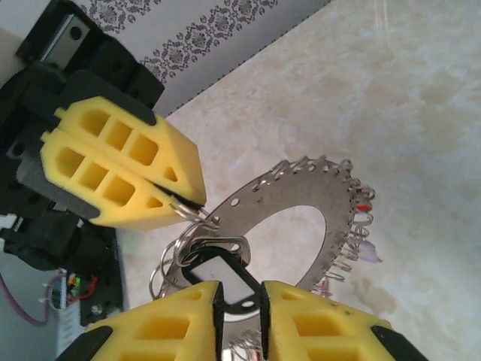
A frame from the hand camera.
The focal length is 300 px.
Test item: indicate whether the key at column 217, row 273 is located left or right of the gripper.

left

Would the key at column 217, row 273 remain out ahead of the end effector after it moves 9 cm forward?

no

